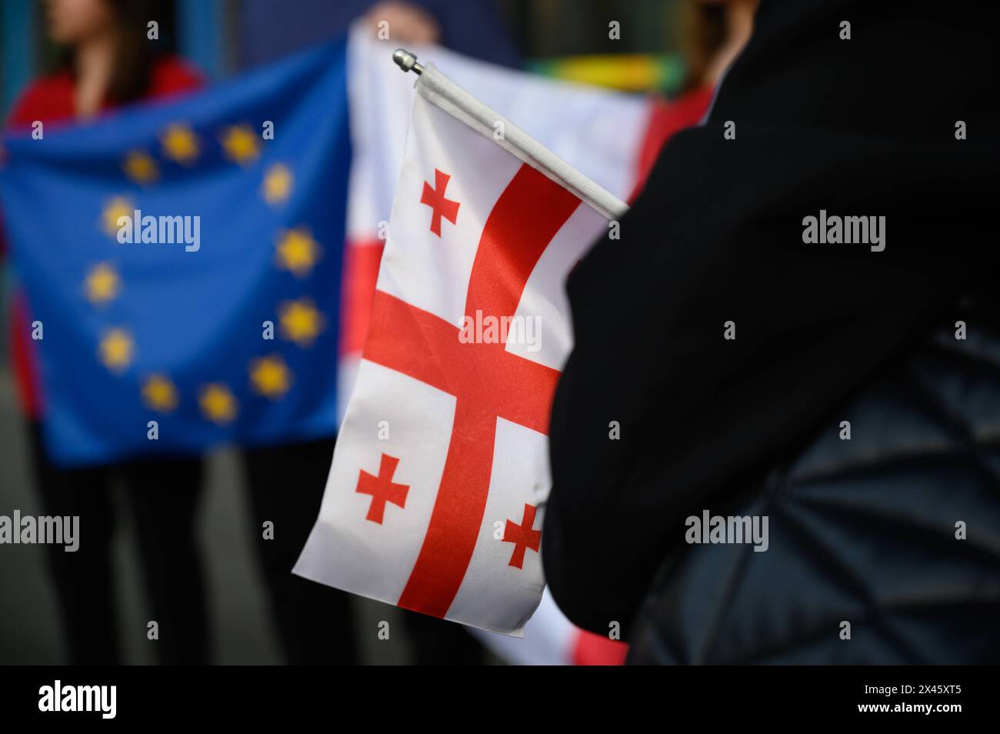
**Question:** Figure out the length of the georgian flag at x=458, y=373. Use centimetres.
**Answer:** 19.9 cm

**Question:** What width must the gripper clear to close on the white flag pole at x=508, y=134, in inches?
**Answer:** 0.4 in

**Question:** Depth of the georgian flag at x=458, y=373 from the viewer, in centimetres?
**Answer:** 65.2 cm

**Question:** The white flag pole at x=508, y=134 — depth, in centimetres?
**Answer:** 63.7 cm

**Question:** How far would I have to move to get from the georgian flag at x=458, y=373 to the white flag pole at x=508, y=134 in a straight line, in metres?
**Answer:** 0.097 m

